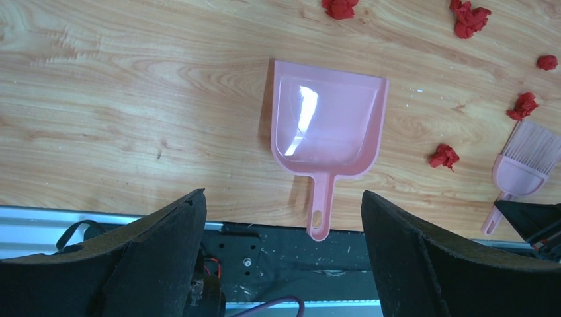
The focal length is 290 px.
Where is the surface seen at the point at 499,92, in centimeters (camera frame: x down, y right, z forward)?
(-10.0, 31.3, 41.3)

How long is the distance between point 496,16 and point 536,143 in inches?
8.94

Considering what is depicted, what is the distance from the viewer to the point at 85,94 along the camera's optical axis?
28.0 centimetres

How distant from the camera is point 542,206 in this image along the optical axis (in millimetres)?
414

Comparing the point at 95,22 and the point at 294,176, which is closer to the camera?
the point at 95,22

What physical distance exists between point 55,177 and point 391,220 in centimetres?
33.7

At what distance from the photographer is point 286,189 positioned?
14.52 inches

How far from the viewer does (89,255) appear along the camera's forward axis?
0.210ft

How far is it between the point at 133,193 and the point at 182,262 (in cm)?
24.3

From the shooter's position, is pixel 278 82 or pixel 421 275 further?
pixel 278 82

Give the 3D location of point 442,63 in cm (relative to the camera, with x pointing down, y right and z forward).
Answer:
(-13.0, 20.6, 37.4)

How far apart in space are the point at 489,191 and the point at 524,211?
0.172 feet

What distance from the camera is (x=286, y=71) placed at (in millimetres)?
324

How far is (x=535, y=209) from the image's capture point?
1.378 ft

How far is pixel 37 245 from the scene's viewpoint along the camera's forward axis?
1.009 ft

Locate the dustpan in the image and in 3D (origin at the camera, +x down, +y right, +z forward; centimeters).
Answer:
(322, 198), at (4.5, 4.5, 34.9)

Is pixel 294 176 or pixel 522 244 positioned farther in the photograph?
pixel 522 244

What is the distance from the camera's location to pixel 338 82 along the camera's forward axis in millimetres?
343
